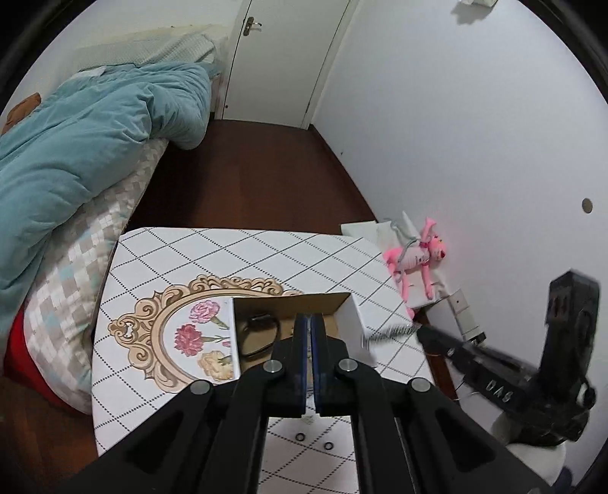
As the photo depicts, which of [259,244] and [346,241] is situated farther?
[346,241]

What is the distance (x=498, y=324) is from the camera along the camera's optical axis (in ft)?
1.948

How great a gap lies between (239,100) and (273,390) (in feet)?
7.458

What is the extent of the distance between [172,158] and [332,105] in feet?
4.387

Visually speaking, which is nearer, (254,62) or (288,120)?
(254,62)

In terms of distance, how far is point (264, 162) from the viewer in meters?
1.484

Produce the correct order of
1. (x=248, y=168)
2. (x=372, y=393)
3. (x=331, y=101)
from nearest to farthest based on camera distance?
(x=372, y=393), (x=248, y=168), (x=331, y=101)

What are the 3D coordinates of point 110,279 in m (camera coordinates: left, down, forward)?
(0.330, 0.035, 0.288)

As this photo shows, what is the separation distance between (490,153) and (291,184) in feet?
3.673

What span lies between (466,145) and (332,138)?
125.0cm

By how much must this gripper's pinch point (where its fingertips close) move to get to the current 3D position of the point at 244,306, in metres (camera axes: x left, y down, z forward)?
(0.082, 0.030, 0.168)

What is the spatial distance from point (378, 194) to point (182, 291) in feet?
3.835

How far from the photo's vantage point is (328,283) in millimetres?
429

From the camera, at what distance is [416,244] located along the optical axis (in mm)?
868

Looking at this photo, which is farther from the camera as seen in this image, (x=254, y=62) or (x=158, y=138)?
(x=254, y=62)

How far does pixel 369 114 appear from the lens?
1228 millimetres

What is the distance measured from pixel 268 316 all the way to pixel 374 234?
0.737m

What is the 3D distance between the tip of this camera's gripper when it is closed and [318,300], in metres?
0.206

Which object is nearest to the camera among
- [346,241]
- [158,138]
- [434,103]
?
[346,241]

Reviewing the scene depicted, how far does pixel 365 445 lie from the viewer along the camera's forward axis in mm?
45

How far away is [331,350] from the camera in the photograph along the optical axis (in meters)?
0.094

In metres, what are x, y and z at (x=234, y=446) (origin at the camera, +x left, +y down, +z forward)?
(0.019, 0.049, 0.044)

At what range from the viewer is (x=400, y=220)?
98.3 centimetres

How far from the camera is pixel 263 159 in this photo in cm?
150.6

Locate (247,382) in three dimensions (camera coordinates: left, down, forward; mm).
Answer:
(20, 42, 69)

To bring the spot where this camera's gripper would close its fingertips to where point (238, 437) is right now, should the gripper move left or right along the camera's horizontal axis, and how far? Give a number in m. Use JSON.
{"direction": "left", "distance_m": 0.018}

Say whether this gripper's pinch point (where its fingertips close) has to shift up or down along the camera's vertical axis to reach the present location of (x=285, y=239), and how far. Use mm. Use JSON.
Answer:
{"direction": "up", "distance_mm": 73}
